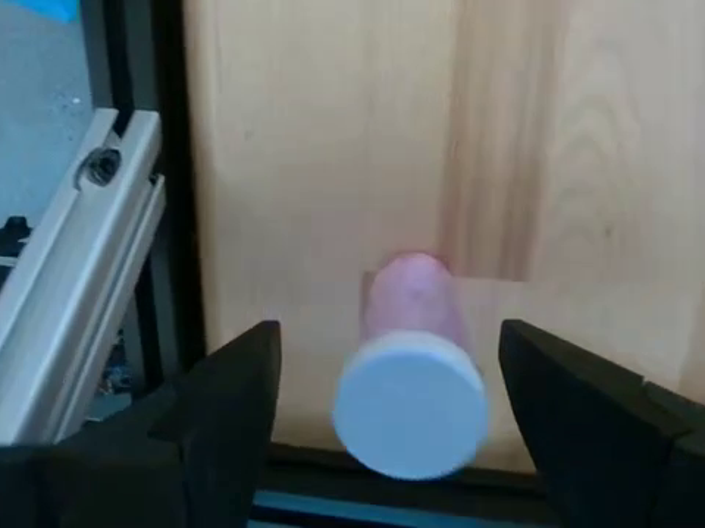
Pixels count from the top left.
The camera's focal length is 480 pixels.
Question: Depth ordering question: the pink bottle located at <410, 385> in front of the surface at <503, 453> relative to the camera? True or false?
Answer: true

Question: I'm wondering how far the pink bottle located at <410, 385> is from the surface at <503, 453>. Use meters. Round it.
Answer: Best guess: 0.10 m.

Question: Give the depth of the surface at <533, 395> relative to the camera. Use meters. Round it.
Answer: Its depth is about 0.09 m.

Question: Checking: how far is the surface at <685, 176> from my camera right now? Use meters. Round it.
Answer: It's roughly 0.12 m from the lens.

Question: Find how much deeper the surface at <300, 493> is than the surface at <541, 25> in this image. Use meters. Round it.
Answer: About 0.04 m further away.

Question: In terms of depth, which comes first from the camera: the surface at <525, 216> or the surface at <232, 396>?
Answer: The surface at <232, 396>, I think.

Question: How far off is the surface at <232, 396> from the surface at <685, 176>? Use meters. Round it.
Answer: ~0.12 m

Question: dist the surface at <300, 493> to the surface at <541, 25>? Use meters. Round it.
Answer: About 0.15 m, straight-line.

